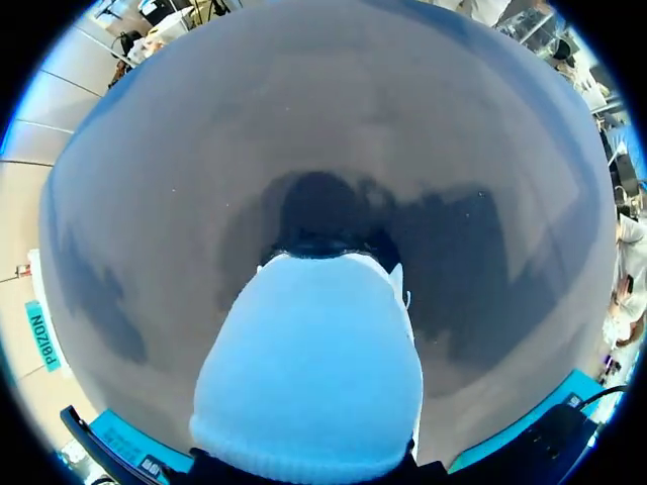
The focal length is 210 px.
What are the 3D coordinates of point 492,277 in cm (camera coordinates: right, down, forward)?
(13.8, 2.4, 13.1)

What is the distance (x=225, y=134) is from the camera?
0.13 meters

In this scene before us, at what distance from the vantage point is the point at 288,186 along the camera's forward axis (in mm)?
133

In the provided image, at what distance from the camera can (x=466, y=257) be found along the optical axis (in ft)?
0.43

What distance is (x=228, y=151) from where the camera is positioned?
0.13 m

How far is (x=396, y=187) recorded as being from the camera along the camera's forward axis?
0.13m

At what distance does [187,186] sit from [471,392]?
324mm

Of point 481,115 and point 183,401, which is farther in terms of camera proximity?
point 183,401

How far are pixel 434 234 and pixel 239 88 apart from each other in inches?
7.39

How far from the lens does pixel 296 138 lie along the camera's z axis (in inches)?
5.14

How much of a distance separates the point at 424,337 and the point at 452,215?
0.09 metres

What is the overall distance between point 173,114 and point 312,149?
0.14 m

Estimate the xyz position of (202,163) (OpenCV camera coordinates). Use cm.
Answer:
(-9.0, -6.4, 13.5)

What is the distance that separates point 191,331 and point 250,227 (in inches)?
4.16

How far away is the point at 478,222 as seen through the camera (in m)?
0.13

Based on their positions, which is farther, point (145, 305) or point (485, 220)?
point (145, 305)

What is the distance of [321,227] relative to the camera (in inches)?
5.29

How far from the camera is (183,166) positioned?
0.446ft

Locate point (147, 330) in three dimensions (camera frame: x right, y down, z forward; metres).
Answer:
(-0.178, 0.085, 0.151)

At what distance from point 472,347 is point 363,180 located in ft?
0.54
